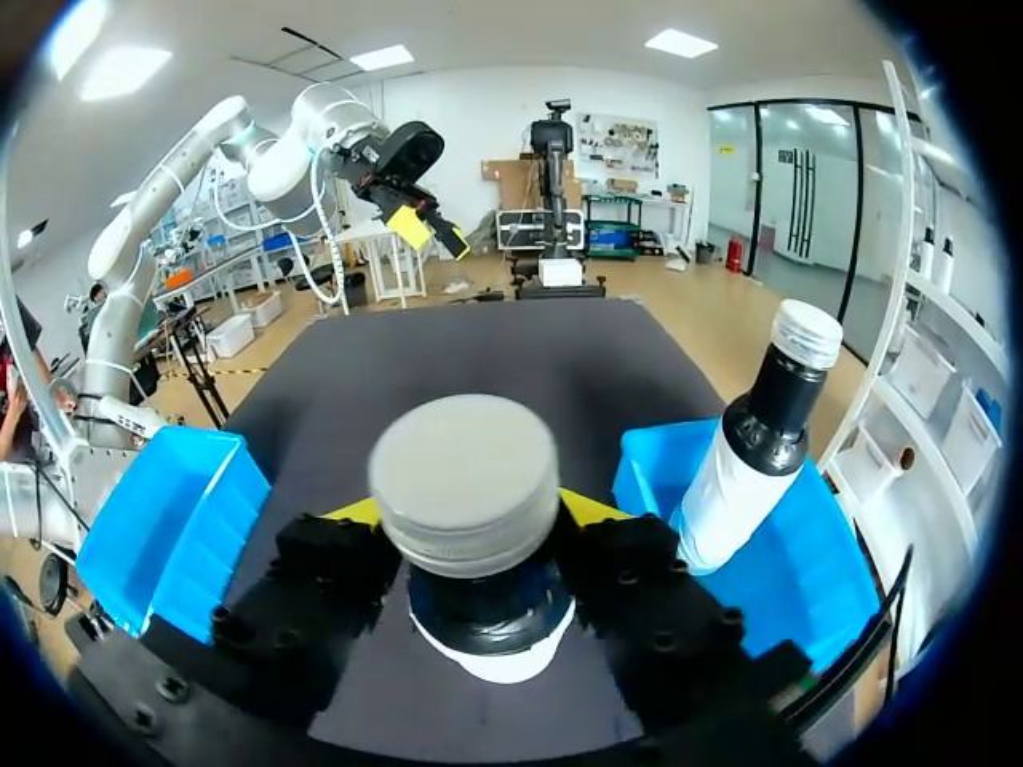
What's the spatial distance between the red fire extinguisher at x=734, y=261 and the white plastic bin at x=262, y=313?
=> approximately 529.8 centimeters
